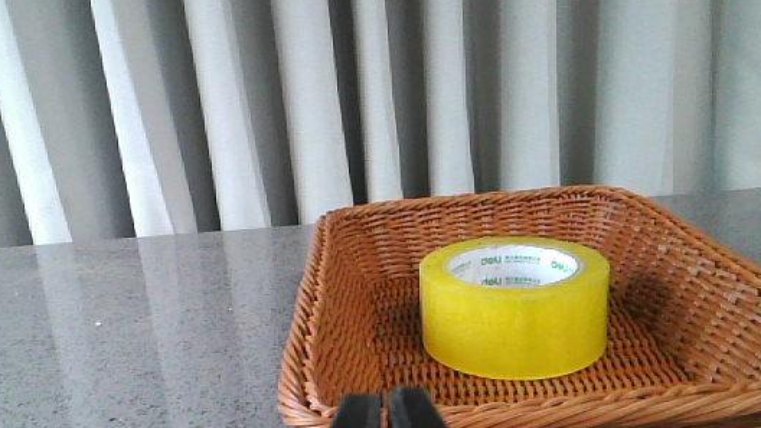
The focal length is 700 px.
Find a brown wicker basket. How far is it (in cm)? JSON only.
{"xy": [728, 369], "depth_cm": 36.2}
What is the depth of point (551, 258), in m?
0.447
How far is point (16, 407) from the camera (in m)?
0.433
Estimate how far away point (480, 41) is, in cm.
75.1
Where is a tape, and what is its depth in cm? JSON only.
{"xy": [513, 304], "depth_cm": 37.6}
